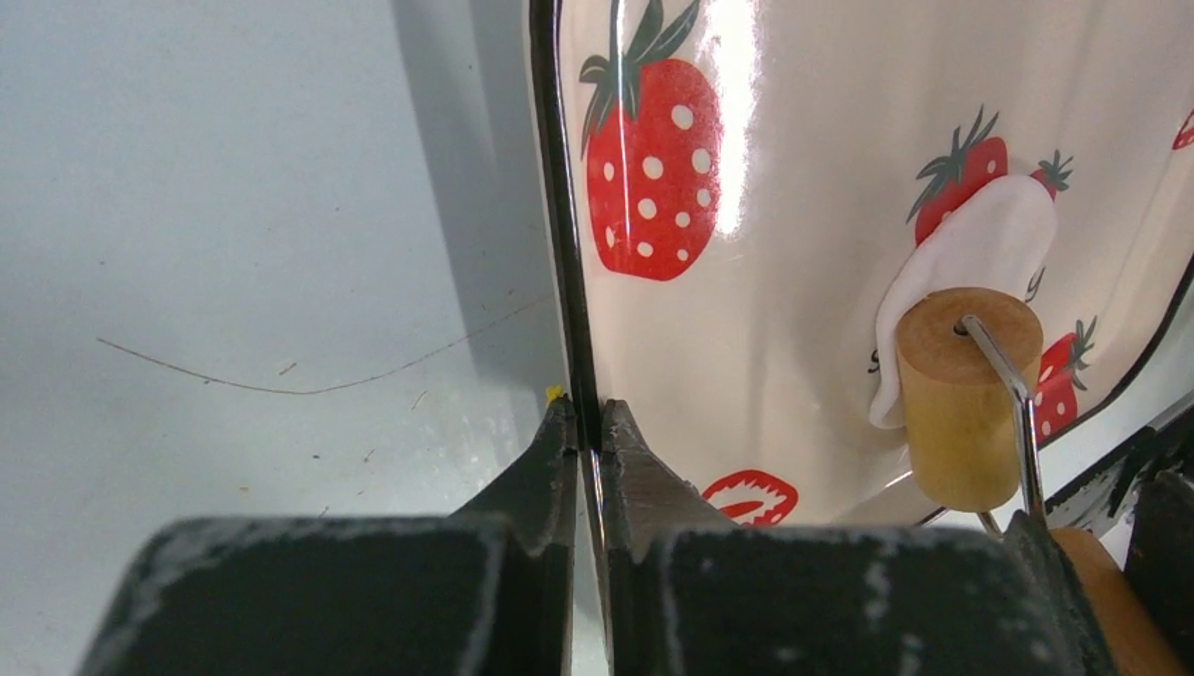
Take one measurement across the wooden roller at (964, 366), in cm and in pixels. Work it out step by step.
Actual size ≈ 7.7 cm
Endpoints: (940, 502), (978, 289)
Size in pixels = sqrt((978 - 940)^2 + (502 - 289)^2) = 216 px
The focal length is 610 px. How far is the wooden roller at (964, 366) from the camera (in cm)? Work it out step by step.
Distance from the camera = focal length * actual size / size in pixels = 610 * 7.7 / 216 = 21.7 cm
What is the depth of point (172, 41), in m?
0.090
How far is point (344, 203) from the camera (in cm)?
11.2
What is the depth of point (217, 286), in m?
0.107
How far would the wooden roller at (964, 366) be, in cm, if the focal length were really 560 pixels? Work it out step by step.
Distance from the camera = focal length * actual size / size in pixels = 560 * 7.7 / 216 = 20.0 cm
